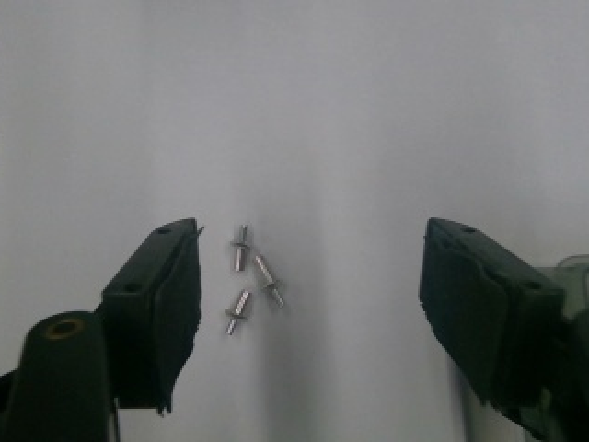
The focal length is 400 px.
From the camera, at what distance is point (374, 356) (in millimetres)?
150

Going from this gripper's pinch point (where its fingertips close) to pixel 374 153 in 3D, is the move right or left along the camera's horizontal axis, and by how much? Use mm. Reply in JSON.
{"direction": "right", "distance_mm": 28}

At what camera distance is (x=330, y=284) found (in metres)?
0.152

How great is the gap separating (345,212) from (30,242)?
0.123 m

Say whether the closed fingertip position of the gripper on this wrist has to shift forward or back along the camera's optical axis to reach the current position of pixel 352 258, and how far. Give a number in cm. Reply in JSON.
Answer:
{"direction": "forward", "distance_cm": 4.1}

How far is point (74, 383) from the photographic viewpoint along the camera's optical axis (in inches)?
2.08

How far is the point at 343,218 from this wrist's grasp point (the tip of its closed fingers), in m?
0.046

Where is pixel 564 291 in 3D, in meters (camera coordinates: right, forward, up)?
(0.045, 0.068, -0.012)

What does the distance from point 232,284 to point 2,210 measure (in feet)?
0.316

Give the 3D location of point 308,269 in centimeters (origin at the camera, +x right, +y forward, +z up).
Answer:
(0.5, 15.3, -1.9)

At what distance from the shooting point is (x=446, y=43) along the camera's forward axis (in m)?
0.165

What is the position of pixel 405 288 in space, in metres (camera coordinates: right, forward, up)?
(0.042, 0.153, -0.025)

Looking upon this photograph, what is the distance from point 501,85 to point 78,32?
0.174m

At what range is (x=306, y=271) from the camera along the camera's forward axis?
0.153 meters

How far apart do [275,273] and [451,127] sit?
90 millimetres

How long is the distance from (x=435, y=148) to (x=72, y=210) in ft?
0.474

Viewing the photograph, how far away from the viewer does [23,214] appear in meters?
0.152

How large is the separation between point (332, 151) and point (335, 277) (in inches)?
1.92

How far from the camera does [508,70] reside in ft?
0.538

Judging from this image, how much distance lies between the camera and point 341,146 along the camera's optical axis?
0.158 meters

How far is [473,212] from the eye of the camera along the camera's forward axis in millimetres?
157

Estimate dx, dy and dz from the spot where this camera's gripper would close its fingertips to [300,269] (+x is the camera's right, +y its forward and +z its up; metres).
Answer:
(-0.001, 0.040, -0.010)
